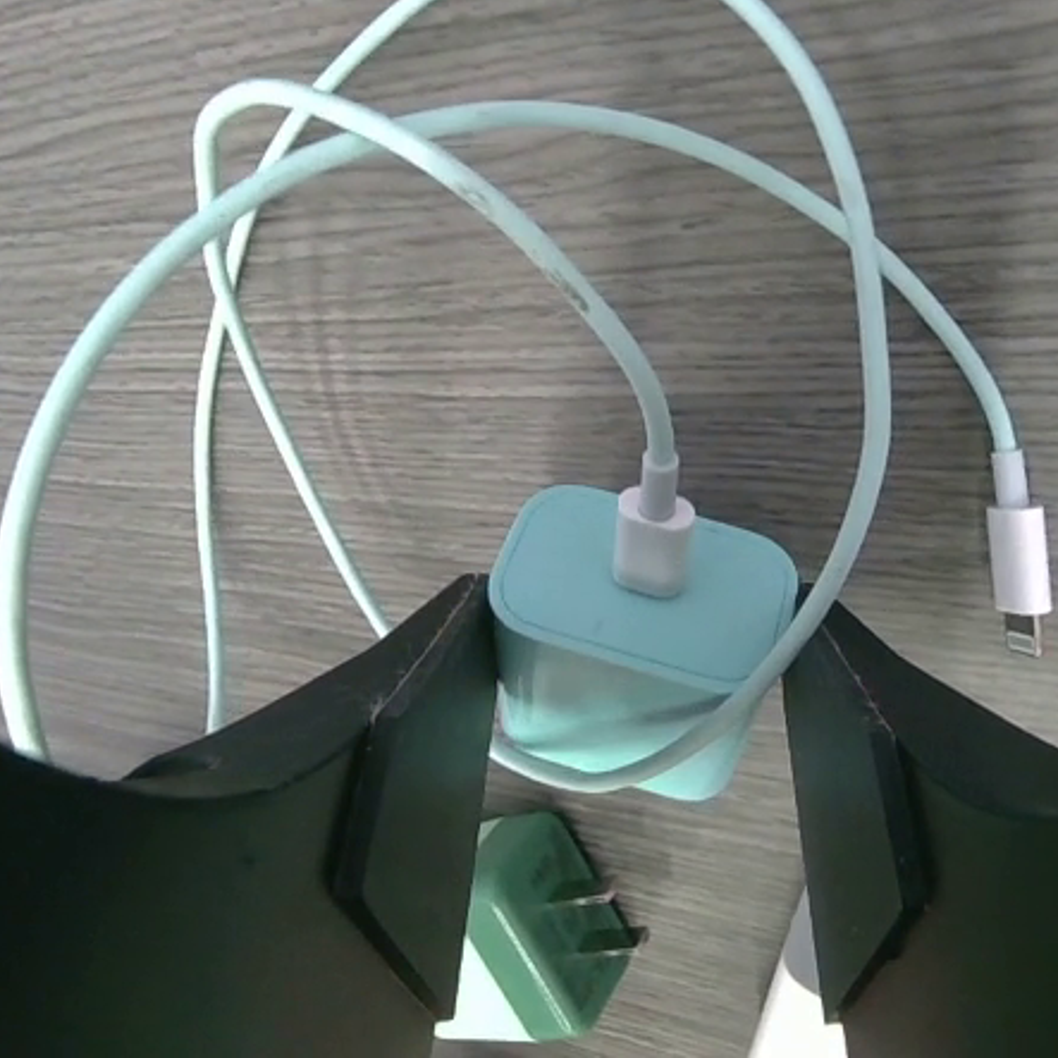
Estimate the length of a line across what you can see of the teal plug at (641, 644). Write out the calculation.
Physical span ≈ 3.5 cm
Endpoints: (493, 604), (748, 673)
Span in pixels = sqrt((748 - 493)^2 + (673 - 604)^2) = 264 px
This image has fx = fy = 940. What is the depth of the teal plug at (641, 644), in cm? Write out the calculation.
Depth = focal length * physical span / span in pixels = 940 * 3.5 / 264 = 12.5 cm
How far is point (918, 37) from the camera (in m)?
0.121
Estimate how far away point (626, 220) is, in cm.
14.5
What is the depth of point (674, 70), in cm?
13.4
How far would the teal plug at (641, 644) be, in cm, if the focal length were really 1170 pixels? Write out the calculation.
Depth = focal length * physical span / span in pixels = 1170 * 3.5 / 264 = 15.5 cm
